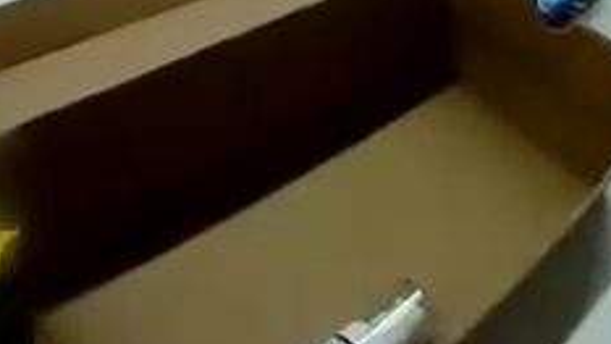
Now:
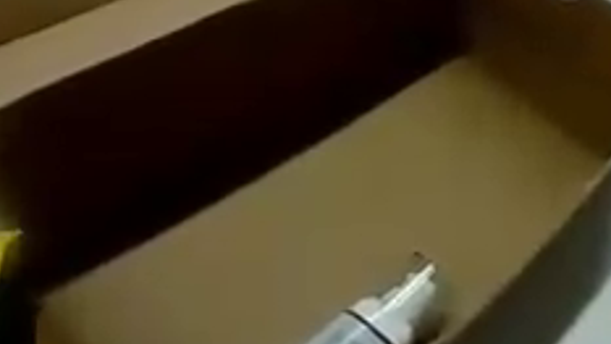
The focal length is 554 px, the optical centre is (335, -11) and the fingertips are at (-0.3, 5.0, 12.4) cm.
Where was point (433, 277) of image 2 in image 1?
[421, 302]
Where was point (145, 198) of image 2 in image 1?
[142, 222]
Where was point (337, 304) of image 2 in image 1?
[328, 327]
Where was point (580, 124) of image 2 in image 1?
[569, 153]
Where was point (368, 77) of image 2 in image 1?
[362, 106]
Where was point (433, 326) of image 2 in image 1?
out of view
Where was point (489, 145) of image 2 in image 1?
[479, 173]
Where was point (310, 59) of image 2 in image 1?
[304, 89]
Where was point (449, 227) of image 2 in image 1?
[439, 252]
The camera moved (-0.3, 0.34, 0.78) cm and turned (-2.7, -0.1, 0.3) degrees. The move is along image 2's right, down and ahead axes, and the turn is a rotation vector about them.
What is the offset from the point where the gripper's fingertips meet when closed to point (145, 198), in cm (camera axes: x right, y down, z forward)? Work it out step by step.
Match in image 1: (142, 222)
Lens distortion: too large to triangulate
Depth ≈ 23.7 cm
Right of the camera ≈ -8.9 cm
Down from the camera ≈ 9.8 cm
Offset = (right, down, depth) - fingertips = (-8.9, 9.8, 23.7) - (-0.3, 5.0, 12.4) = (-8.6, 4.8, 11.3) cm
Between the fingers? no
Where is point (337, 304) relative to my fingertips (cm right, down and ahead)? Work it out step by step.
Match in image 1: (328, 327)
Lens distortion: too large to triangulate
Depth ≈ 21.2 cm
Right of the camera ≈ 0.1 cm
Down from the camera ≈ 13.6 cm
Offset = (right, down, depth) - fingertips = (0.1, 13.6, 21.2) - (-0.3, 5.0, 12.4) = (0.4, 8.6, 8.8) cm
Between the fingers? no
